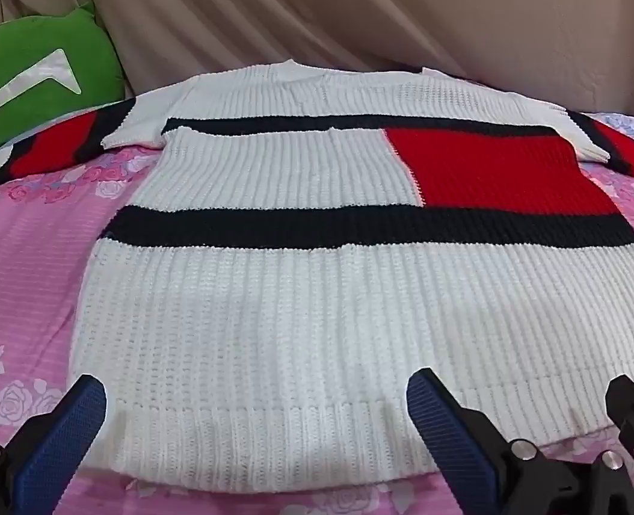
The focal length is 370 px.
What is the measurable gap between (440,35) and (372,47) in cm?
11.4

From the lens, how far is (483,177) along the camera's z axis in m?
0.276

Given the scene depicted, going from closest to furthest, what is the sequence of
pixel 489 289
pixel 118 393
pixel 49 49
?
pixel 118 393 → pixel 489 289 → pixel 49 49

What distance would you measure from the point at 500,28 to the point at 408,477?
0.595 metres

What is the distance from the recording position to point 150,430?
0.124 metres

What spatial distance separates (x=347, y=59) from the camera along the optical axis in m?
0.554

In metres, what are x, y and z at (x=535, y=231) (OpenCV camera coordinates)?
(0.153, -0.018, 0.224)

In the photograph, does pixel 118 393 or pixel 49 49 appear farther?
pixel 49 49

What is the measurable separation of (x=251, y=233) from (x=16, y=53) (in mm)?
620

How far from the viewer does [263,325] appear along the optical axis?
16.4 cm

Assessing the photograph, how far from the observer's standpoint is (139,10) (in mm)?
462

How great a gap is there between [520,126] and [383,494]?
0.405m

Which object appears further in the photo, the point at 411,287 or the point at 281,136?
the point at 281,136

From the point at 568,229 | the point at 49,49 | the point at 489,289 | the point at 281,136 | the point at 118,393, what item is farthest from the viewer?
the point at 49,49

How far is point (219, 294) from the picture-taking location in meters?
0.177

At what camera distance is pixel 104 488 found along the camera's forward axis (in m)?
0.107

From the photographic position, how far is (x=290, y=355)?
0.153 meters

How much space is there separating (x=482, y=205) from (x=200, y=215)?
195 mm

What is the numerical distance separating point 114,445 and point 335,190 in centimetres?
20.6

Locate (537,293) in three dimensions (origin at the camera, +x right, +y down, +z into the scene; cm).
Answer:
(12.6, 1.9, 18.2)

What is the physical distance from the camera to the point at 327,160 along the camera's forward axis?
29.6 cm

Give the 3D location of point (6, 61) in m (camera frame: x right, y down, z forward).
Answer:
(-0.522, -0.360, 0.408)

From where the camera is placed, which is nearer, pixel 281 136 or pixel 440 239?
pixel 440 239
